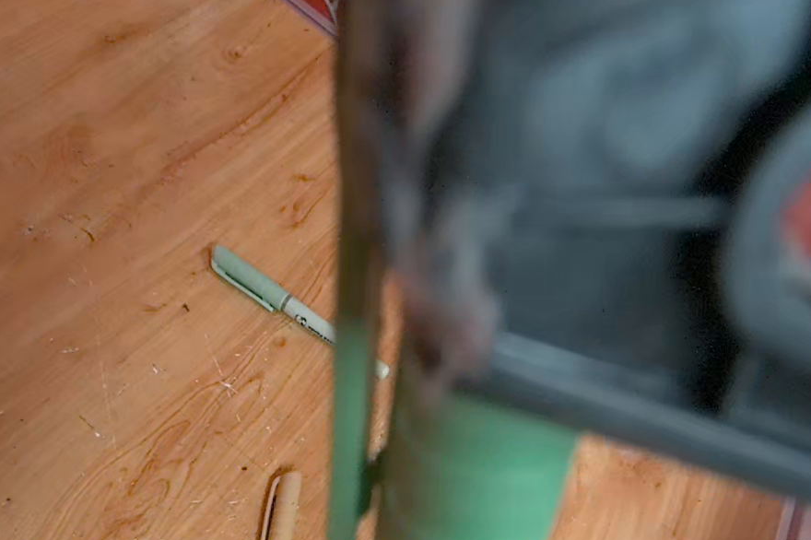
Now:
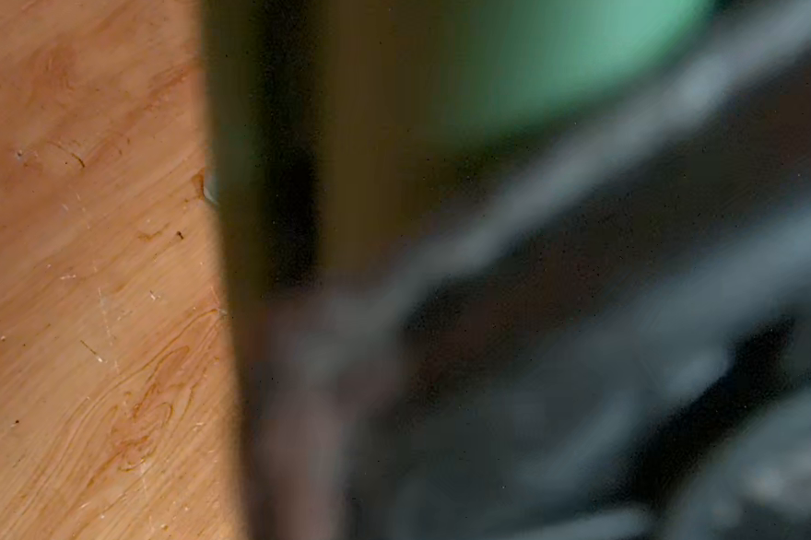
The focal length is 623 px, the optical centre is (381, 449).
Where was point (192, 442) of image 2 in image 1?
[188, 521]
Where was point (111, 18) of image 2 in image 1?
[128, 98]
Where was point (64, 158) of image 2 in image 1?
[74, 232]
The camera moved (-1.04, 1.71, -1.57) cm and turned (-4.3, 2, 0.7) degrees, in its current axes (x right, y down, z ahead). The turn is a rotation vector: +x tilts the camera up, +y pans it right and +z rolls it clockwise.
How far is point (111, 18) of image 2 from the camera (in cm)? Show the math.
In image 1: (128, 98)
Lens distortion: small, but non-square pixels can throw off triangulation
Depth ~ 44.5 cm
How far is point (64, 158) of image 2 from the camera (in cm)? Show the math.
In image 1: (74, 232)
Lens distortion: small, but non-square pixels can throw off triangulation
Depth ~ 39.9 cm
